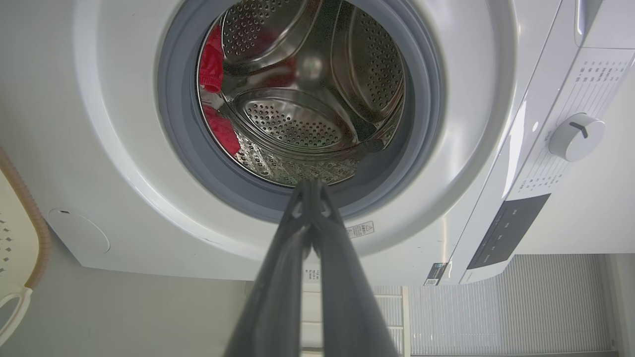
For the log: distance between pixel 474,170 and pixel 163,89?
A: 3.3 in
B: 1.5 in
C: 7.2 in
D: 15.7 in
D
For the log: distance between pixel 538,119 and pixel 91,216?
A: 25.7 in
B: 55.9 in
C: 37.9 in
A
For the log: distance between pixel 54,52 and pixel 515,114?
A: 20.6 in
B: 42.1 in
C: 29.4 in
A
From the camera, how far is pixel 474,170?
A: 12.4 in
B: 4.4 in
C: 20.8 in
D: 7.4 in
A
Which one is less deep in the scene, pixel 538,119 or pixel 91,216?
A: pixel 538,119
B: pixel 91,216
A
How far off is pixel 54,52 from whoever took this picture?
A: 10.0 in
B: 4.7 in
A
